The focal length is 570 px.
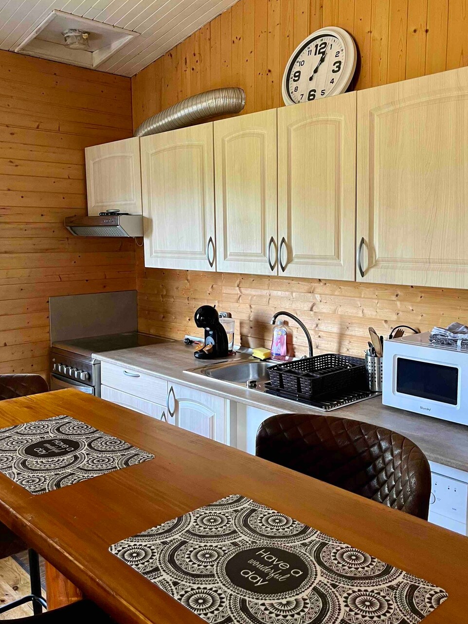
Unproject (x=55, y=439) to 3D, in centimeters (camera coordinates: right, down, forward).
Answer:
(-48, 35, 157)

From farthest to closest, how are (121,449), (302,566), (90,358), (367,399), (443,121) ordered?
(90,358) > (367,399) > (443,121) > (121,449) > (302,566)

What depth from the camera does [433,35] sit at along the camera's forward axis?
223cm

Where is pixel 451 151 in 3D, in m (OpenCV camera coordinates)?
(0.73, -0.54, 1.90)

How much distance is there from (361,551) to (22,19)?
308 centimetres

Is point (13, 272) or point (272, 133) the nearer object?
point (272, 133)

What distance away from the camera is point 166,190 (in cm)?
313

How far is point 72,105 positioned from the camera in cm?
360

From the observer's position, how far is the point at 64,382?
355 cm

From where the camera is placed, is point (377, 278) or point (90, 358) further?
point (90, 358)

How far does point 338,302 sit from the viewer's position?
2.78 m

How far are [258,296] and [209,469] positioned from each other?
1.93m

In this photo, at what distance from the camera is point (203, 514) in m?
1.12

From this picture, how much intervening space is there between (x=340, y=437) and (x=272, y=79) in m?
2.05

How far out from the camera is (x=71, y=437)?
1.59 m

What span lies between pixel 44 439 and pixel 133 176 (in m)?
2.10

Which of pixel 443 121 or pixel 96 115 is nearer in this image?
pixel 443 121

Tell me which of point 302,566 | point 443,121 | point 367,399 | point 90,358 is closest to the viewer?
point 302,566

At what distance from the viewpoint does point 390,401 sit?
2.15m

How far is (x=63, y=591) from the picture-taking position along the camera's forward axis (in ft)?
4.86

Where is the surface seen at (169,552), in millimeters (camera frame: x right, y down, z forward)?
(-108, 403, 980)

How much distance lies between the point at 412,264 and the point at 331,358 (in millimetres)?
734

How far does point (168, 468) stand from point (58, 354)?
7.95 feet
